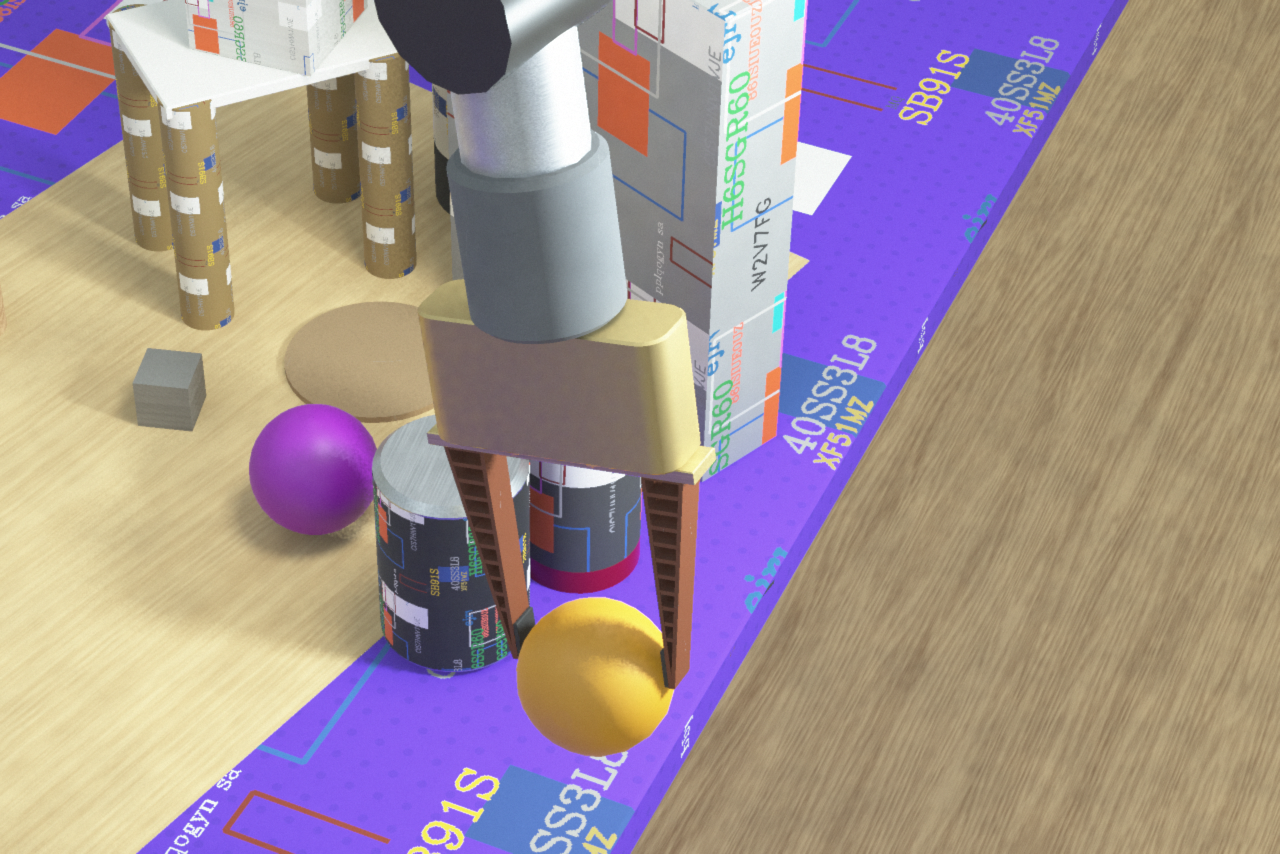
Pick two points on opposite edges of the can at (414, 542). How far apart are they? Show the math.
Physical size ≈ 12.1 cm
Edge pixels: (382, 441), (456, 671)
Size in the image = √((456 − 382)² + (671 − 441)²) = 242 px
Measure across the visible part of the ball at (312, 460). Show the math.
Physical size ≈ 6.5 cm
Edge pixels: (308, 534), (316, 404)
Size in the image = √((316 − 308)² + (534 − 404)²) = 130 px
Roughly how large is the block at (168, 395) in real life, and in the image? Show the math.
Physical size ≈ 4.2 cm
Edge pixels: (165, 428), (173, 350)
Size in the image = √((173 − 165)² + (428 − 350)²) = 78 px
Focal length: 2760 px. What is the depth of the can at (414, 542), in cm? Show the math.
Depth = focal length × physical size ÷ size in the image = 2760 × 12.1 ÷ 242 = 138.0 cm
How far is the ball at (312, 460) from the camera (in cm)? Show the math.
Depth = focal length × physical size ÷ size in the image = 2760 × 6.5 ÷ 130 = 138.0 cm
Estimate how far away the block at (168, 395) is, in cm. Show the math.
Depth = focal length × physical size ÷ size in the image = 2760 × 4.2 ÷ 78 = 148.6 cm
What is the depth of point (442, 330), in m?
1.063
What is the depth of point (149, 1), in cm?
179.6
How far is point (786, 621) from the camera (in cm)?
271.1
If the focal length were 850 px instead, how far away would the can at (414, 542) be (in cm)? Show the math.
Depth = focal length × physical size ÷ size in the image = 850 × 12.1 ÷ 242 = 42.5 cm
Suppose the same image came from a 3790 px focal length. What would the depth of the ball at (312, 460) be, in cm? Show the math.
Depth = focal length × physical size ÷ size in the image = 3790 × 6.5 ÷ 130 = 189.5 cm
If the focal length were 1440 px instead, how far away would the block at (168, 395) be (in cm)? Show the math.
Depth = focal length × physical size ÷ size in the image = 1440 × 4.2 ÷ 78 = 77.5 cm
